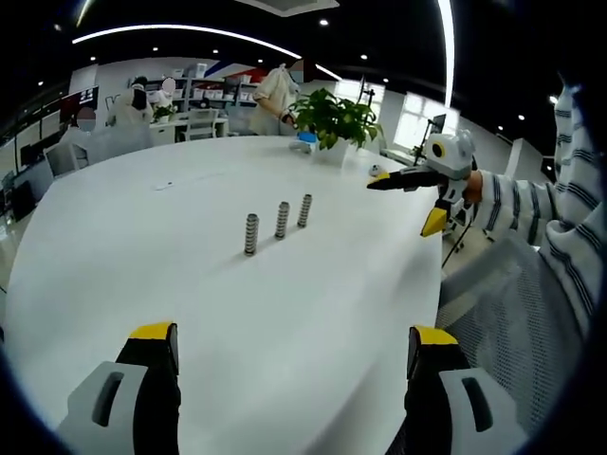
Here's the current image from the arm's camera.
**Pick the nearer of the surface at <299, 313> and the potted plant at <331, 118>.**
surface at <299, 313>

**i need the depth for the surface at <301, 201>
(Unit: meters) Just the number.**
0.436

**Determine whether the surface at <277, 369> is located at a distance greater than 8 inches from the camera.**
no

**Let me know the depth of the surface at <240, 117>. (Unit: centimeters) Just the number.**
230.4

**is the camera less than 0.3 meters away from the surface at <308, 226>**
no

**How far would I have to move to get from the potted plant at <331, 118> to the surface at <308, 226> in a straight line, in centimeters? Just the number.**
57.1

